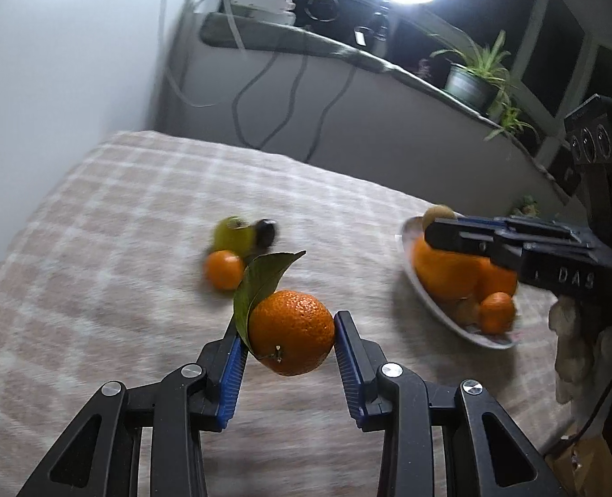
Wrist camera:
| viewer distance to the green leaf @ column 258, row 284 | 0.107 meters |
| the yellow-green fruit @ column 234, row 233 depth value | 0.194 meters |
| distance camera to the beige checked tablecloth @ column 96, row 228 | 0.173 meters |
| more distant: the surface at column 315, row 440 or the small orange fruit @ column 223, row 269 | The small orange fruit @ column 223, row 269 |
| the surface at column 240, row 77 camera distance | 0.488 meters |
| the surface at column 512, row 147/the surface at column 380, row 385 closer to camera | The surface at column 380, row 385 |
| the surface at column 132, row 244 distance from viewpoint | 0.178 meters |
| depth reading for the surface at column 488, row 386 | 0.183 meters |
